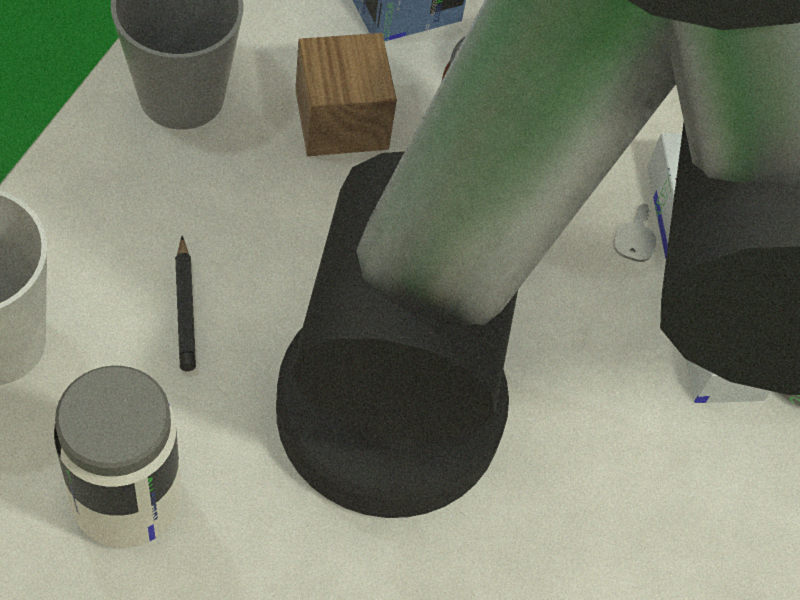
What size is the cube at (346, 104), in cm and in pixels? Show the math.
Physical size ≈ 7.8 cm
Edges: (341, 36), (350, 152)
Apparent size = √((350 - 341)² + (152 - 36)²) = 116 px
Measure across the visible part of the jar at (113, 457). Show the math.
Physical size ≈ 6.0 cm
Edges: (62, 470), (177, 442)
Apparent size = √((177 - 62)² + (470 - 442)²) = 118 px
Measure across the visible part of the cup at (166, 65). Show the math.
Physical size ≈ 6.6 cm
Edges: (127, 65), (231, 65)
Apparent size = 231 - 127 = 104 px
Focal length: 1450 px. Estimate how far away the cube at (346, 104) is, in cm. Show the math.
Distance = focal length × physical size / apparent size = 1450 × 7.8 / 116 = 97.5 cm
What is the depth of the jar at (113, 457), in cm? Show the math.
Distance = focal length × physical size / apparent size = 1450 × 6.0 / 118 = 73.7 cm
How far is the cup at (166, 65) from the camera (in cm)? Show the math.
Distance = focal length × physical size / apparent size = 1450 × 6.6 / 104 = 92.0 cm
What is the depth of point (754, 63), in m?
0.480
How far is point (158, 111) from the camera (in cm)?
96.0
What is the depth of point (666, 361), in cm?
92.5
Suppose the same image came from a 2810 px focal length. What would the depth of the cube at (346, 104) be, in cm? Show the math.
Distance = focal length × physical size / apparent size = 2810 × 7.8 / 116 = 188.9 cm
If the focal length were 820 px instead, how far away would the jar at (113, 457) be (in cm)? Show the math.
Distance = focal length × physical size / apparent size = 820 × 6.0 / 118 = 41.7 cm
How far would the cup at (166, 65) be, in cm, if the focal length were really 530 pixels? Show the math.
Distance = focal length × physical size / apparent size = 530 × 6.6 / 104 = 33.6 cm
